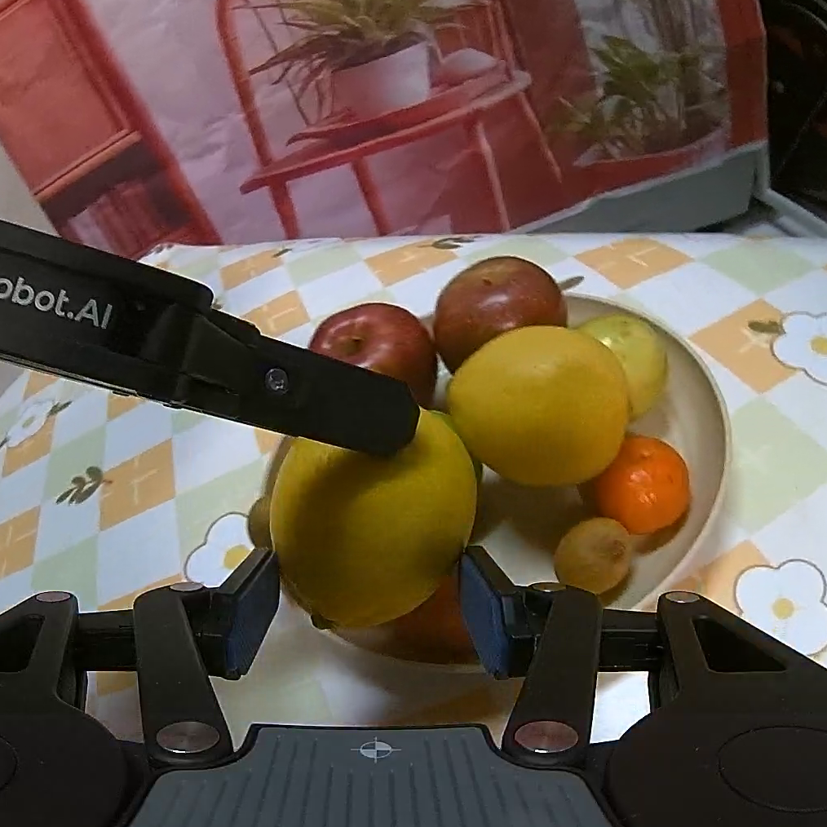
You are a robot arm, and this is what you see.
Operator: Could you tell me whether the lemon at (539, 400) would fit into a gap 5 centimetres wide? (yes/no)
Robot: no
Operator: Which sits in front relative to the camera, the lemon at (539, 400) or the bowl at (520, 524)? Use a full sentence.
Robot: In the comparison between the lemon at (539, 400) and the bowl at (520, 524), the closer to the camera is the lemon.
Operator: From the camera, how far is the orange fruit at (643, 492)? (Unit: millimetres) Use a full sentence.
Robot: The range from the camera to the orange fruit at (643, 492) is 194 millimetres.
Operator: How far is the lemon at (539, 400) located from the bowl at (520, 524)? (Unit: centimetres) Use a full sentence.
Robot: The real-world distance between the lemon at (539, 400) and the bowl at (520, 524) is approximately 6.6 centimetres.
